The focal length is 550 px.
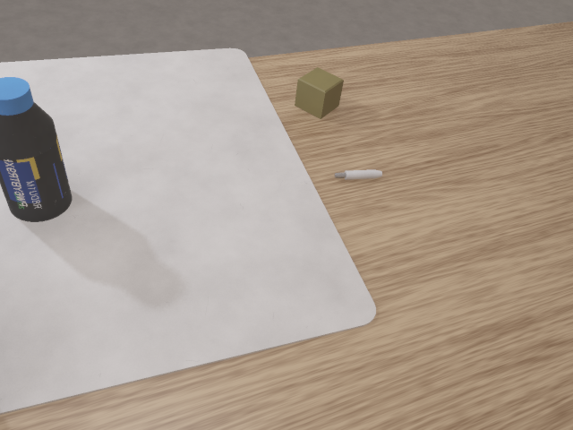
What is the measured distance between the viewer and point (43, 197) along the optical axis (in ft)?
1.476

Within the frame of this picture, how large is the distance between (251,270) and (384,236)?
128 mm

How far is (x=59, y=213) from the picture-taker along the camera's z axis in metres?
0.472

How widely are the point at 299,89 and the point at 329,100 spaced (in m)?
0.035

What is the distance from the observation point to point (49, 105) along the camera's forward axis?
22.79 inches

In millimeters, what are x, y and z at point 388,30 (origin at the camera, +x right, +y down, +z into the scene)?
(476, -860, 2554)

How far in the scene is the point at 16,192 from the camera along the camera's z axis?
0.441 metres

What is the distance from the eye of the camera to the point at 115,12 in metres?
2.402

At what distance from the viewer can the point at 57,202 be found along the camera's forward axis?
464 millimetres

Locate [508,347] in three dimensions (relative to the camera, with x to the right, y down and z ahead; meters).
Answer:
(0.173, 0.103, 0.424)

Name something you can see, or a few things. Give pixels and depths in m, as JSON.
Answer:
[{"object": "plug", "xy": [359, 175], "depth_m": 0.541}, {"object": "bottle", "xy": [25, 151], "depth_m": 0.415}, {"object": "cube", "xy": [319, 92], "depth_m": 0.592}]

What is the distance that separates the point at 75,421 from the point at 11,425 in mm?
38

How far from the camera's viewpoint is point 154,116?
58.3cm

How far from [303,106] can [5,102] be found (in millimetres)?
314

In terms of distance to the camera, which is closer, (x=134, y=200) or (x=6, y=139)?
(x=6, y=139)

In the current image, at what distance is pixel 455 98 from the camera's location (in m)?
0.674
